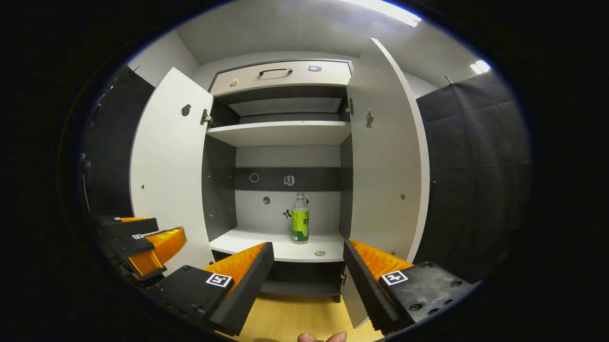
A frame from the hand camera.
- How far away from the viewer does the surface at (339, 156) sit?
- Roughly 739 mm.
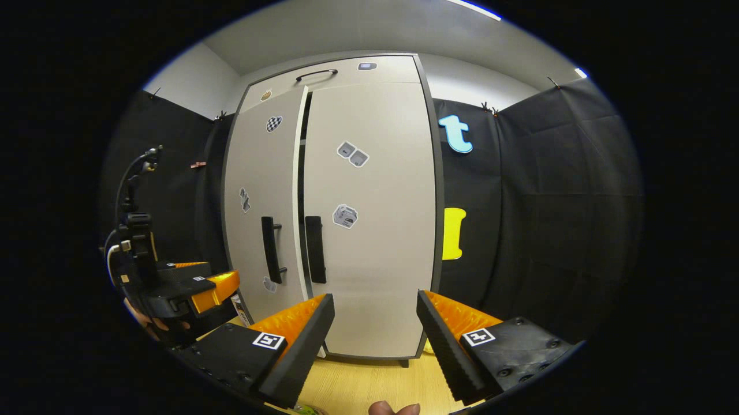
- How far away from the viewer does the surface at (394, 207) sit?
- Roughly 329 mm.
